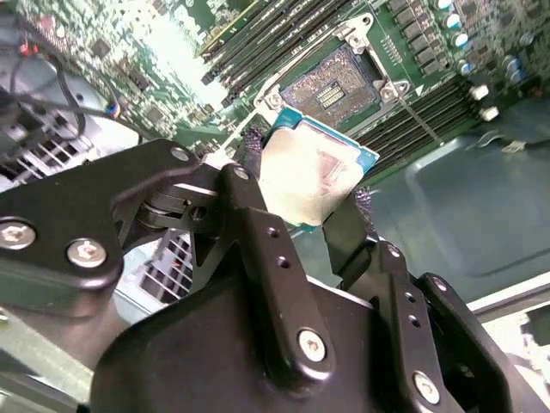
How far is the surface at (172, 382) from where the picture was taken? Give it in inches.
around 2.1 in
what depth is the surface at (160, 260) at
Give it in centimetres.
around 31.9 cm
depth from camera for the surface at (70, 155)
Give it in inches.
around 11.5 in
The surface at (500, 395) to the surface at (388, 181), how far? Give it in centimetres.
around 23.2 cm
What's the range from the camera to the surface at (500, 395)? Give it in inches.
around 3.1 in
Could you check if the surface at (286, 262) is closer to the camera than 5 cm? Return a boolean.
false
